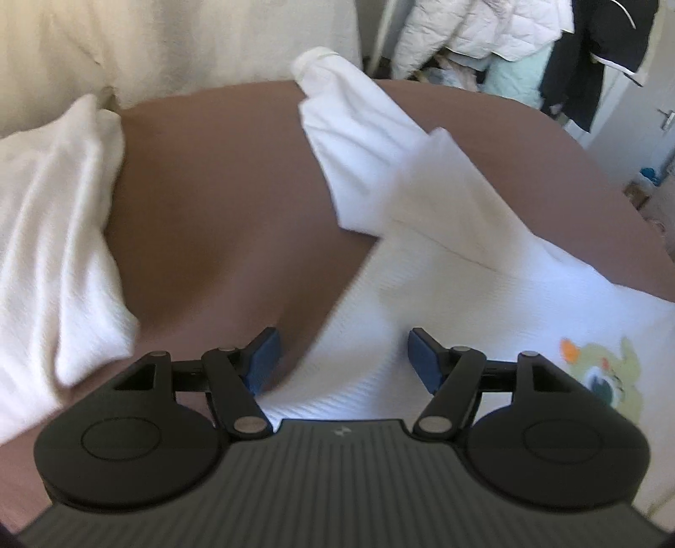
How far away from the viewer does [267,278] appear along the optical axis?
181 millimetres

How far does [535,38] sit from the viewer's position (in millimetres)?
634

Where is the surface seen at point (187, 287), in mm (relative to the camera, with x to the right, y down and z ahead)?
(-87, 9, 166)

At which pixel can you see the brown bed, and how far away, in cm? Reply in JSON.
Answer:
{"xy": [219, 203], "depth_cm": 20.6}

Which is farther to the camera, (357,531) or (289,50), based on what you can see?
(289,50)

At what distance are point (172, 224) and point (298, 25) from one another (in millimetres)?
524

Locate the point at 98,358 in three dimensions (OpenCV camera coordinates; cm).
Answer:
(-12.0, 4.3, 11.8)

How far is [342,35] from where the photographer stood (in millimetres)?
518

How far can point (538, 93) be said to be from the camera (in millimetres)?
842

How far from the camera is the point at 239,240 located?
0.632 feet

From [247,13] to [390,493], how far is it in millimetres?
632

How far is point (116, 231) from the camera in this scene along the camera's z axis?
173 millimetres

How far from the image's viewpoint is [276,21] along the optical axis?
437 millimetres

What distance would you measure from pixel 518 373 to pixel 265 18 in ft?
2.059

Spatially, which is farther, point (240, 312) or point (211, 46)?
point (211, 46)

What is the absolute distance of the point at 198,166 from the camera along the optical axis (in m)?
0.222

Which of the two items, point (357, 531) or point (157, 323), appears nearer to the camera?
point (357, 531)

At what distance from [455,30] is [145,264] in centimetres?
101.8
